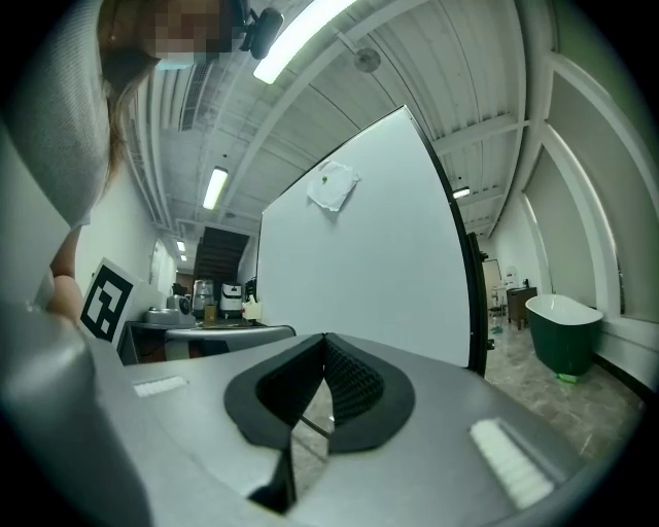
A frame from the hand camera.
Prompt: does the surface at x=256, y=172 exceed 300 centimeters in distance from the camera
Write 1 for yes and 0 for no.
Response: 0

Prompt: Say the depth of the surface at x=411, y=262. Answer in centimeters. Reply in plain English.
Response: The camera sees the surface at x=411, y=262 at a depth of 37 centimeters.

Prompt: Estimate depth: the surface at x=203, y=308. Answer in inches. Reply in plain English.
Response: The surface at x=203, y=308 appears at a camera distance of 128 inches.

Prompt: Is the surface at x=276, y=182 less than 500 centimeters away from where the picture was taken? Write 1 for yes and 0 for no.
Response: 1

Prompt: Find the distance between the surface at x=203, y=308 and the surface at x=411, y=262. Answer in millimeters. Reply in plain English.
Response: The actual distance between the surface at x=203, y=308 and the surface at x=411, y=262 is close to 4631 millimeters.

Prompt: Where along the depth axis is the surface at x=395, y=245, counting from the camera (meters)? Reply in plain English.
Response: The depth of the surface at x=395, y=245 is 0.41 meters.

